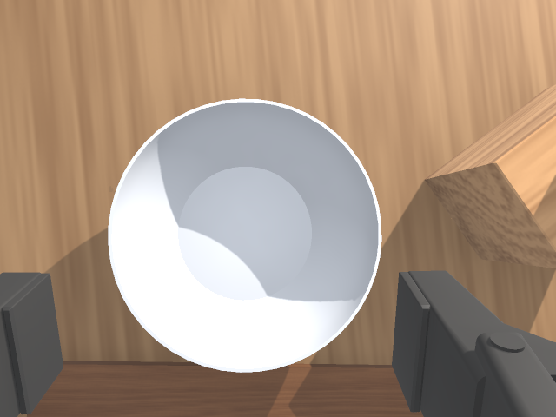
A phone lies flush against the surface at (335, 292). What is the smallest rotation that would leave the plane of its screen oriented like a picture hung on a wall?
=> 37 deg.
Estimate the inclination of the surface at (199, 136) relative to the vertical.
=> 37 deg.
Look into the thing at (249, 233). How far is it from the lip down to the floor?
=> 2.5 centimetres.
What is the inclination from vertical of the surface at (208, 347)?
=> 32 deg.
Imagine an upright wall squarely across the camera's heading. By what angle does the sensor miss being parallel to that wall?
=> 83 deg.
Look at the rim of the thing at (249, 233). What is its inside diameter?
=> 9.0 centimetres.
